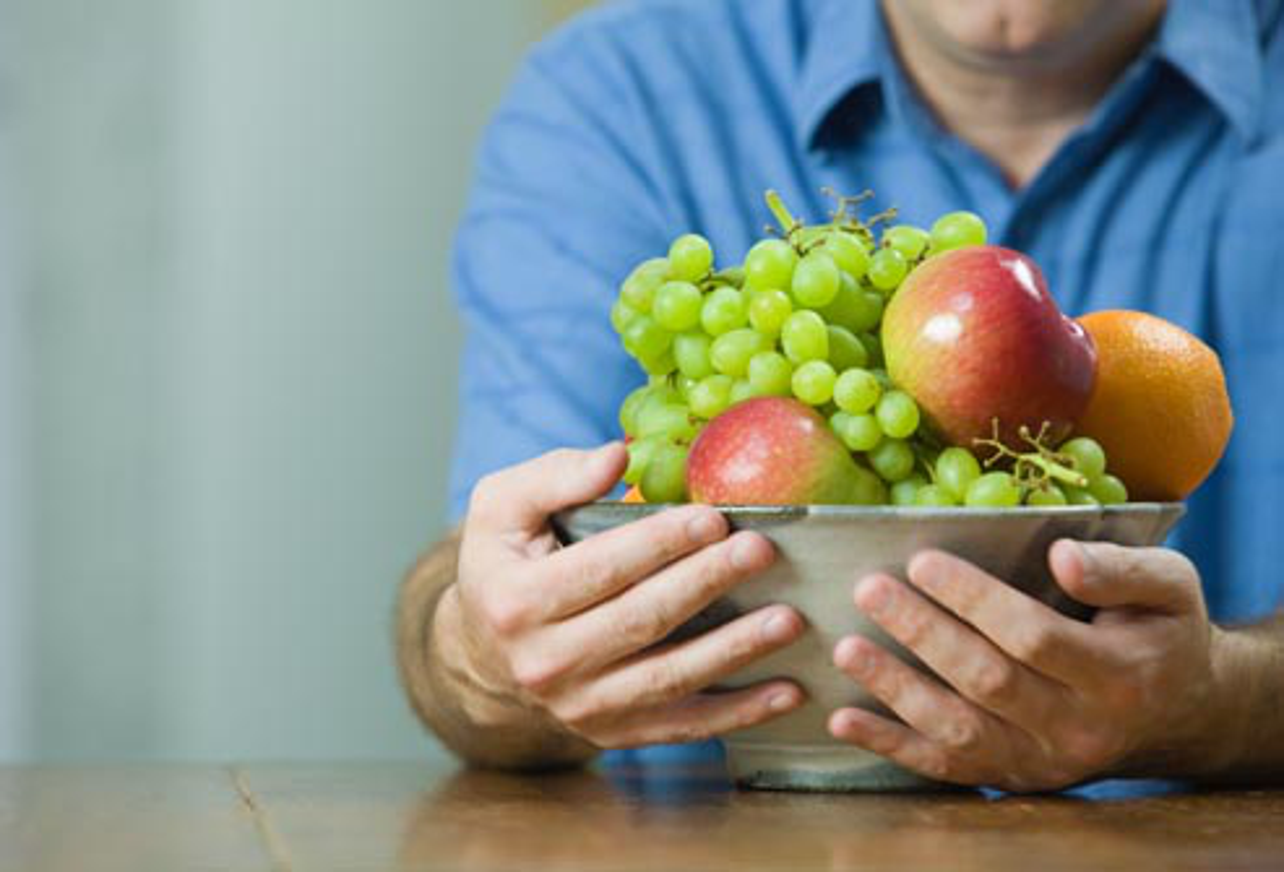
Less than 200 centimeters from the camera: is that where the bowl rim is? (Y/N) Y
Along the viewing direction, how far away is the gray ceramic bowl at pixel (832, 613) in cm? It's roughly 122 centimeters from the lens.
Give the depth of the orange relative to the camera. In cm, please. The orange sits about 129 centimeters away.
What's the depth to the red apple at pixel (988, 347) in cm? Its depth is about 120 centimeters.
how far away is the spot at pixel (1264, 685) from the camera in this shot
In cm, please. 139 centimeters.
How much is the distance from the red apple at pixel (988, 347) to the gray ceramic bowl at pixel (832, 613) in cm? It's about 12 centimeters.
Is the spot at pixel (1100, 232) located more distant from the camera compared to the spot at pixel (589, 607)? (Y/N) Y
